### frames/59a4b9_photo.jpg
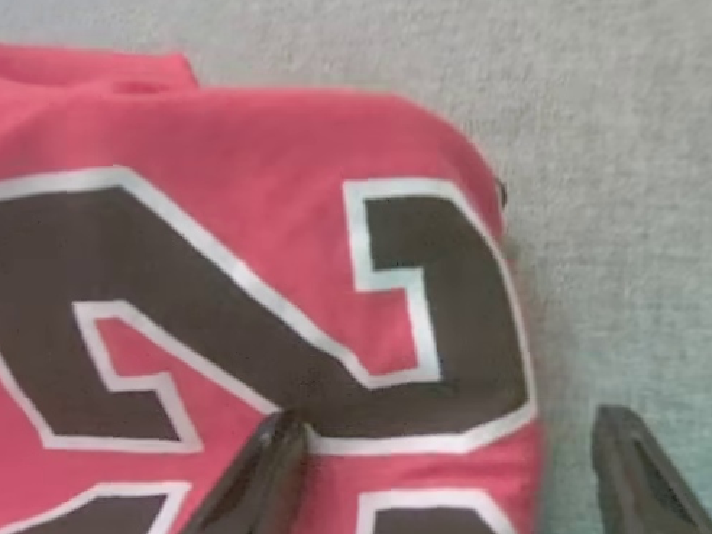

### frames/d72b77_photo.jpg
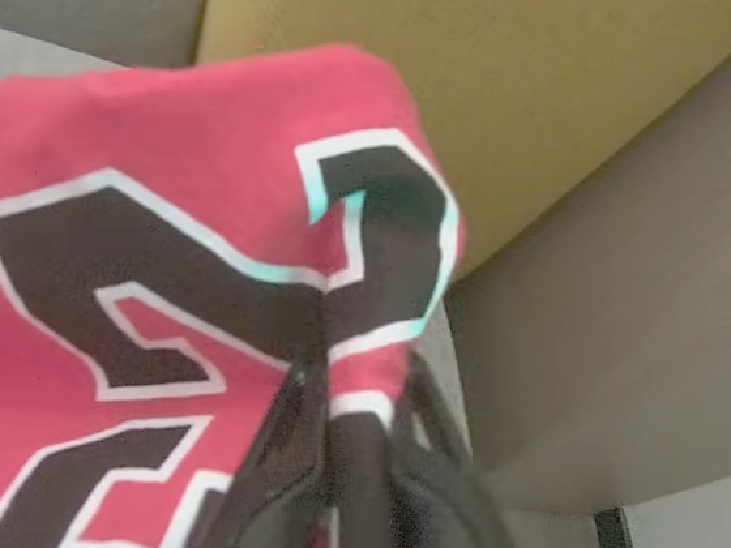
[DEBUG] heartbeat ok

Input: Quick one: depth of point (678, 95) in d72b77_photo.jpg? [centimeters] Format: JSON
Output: {"answer_cm": 42.1}
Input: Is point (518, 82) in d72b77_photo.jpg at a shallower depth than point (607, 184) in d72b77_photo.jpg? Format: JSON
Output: {"answer": true}
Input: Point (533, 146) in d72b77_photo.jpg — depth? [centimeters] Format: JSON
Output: {"answer_cm": 44.8}
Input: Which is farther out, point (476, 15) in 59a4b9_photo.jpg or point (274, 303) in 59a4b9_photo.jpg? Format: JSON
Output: {"answer": "point (476, 15) in 59a4b9_photo.jpg"}
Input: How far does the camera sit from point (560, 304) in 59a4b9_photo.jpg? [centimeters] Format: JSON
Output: {"answer_cm": 12.2}
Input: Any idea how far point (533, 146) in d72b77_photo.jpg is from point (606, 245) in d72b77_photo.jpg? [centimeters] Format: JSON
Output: {"answer_cm": 10.5}
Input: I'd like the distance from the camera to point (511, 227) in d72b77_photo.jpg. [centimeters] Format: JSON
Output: {"answer_cm": 52.8}
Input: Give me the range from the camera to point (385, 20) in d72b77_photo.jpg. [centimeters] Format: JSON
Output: {"answer_cm": 37.1}
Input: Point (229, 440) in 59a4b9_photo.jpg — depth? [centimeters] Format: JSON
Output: {"answer_cm": 10.6}
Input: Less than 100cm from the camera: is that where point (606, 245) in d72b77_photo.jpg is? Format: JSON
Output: {"answer": true}
